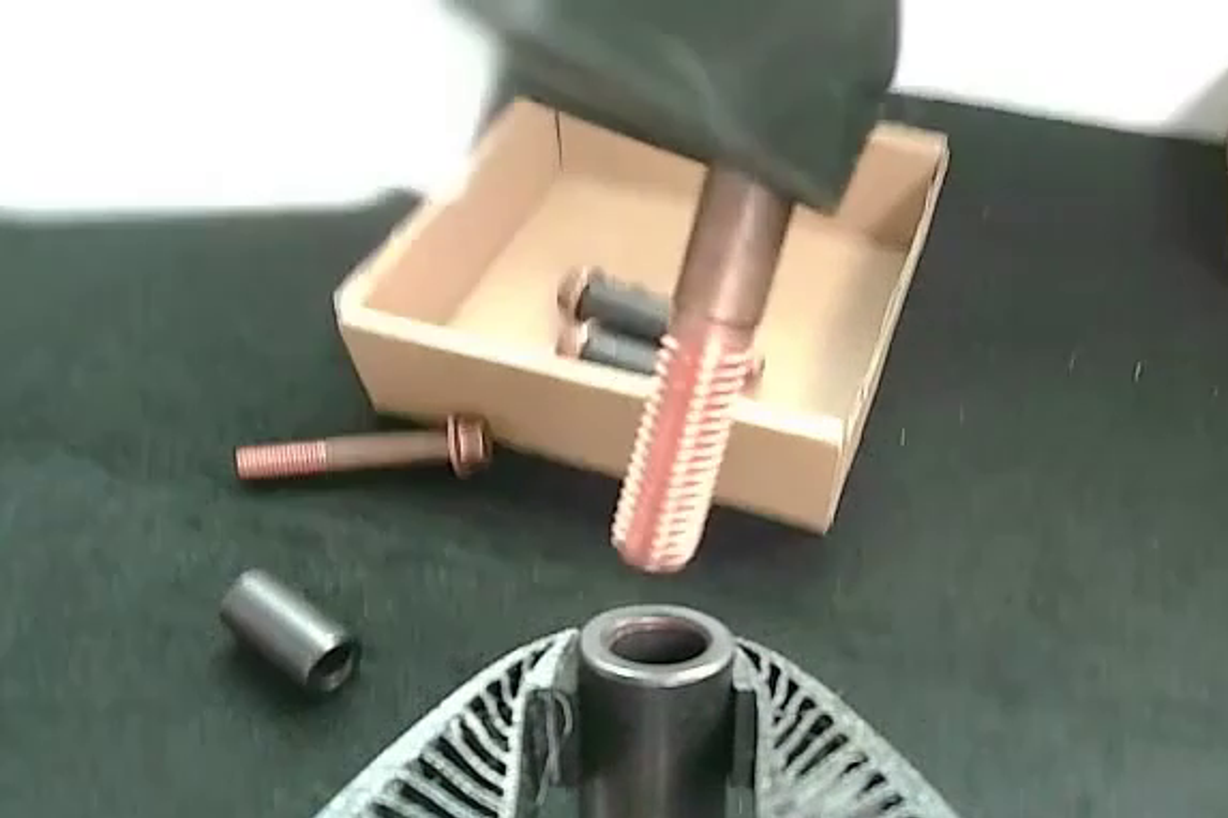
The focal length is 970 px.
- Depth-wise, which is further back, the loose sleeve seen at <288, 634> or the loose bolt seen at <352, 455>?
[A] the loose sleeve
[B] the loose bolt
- [B] the loose bolt
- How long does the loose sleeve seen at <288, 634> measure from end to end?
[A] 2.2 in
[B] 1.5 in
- [B] 1.5 in
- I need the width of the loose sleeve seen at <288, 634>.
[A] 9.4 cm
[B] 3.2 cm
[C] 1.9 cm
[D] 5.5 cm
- [C] 1.9 cm
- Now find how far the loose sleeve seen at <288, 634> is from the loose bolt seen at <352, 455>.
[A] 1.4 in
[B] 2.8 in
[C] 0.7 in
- [B] 2.8 in
